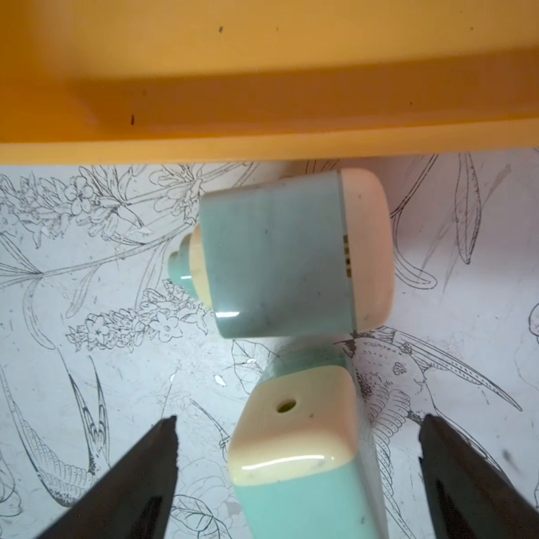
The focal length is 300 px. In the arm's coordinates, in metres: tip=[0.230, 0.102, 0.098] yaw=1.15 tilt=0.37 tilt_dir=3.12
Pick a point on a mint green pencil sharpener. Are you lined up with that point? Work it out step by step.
Mint green pencil sharpener: at (294, 448)
Spot straight below the gripper: (323, 332)
Error right in the picture ~ -0.005 m
Error up in the picture ~ -0.014 m
Picture right, in the arm's axes = (cos(yaw), sin(yaw)) = (cos(1.15), sin(1.15)) = (0.408, 0.913)
Picture up, in the arm's axes = (-sin(yaw), cos(yaw)) = (-0.913, 0.408)
Move = error right * picture right + error up * picture up = -0.005 * (0.408, 0.913) + (-0.014) * (-0.913, 0.408) = (0.011, -0.010) m
Target = tip + move = (0.230, 0.102) + (0.011, -0.010) = (0.241, 0.092) m
Distance to move = sqrt(0.011**2 + (-0.010)**2) = 0.015 m
Lined up (within 0.02 m)? 0.015 < 0.02, so yes
